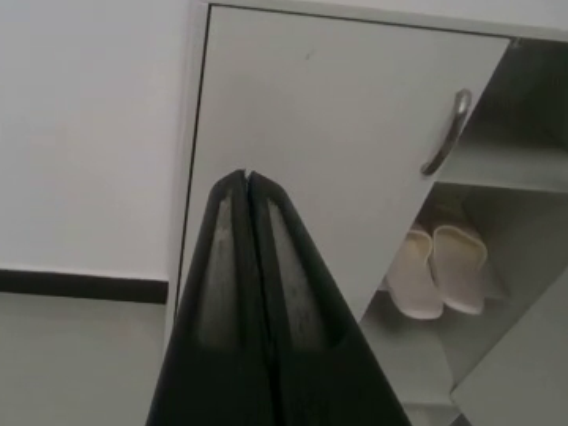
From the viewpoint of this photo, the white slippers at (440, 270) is 26.3 inches away.
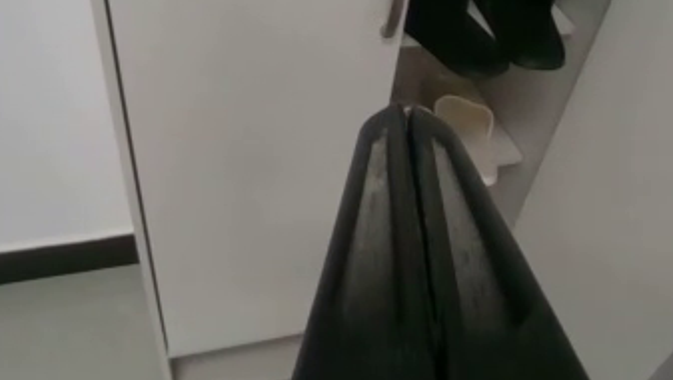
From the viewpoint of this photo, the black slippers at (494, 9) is 22.9 inches away.
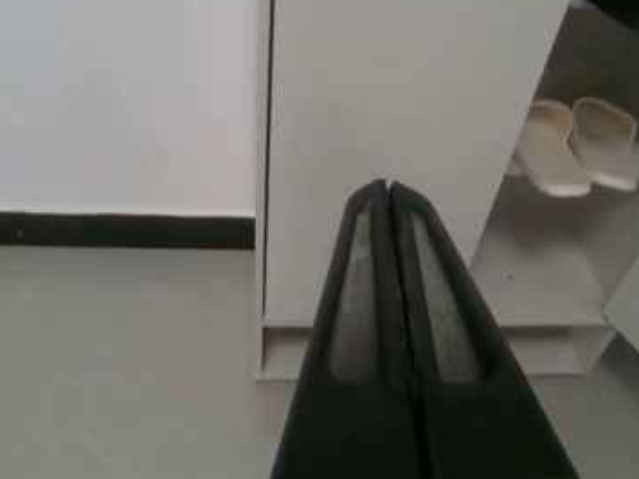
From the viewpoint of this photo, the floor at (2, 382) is 26.7 inches away.
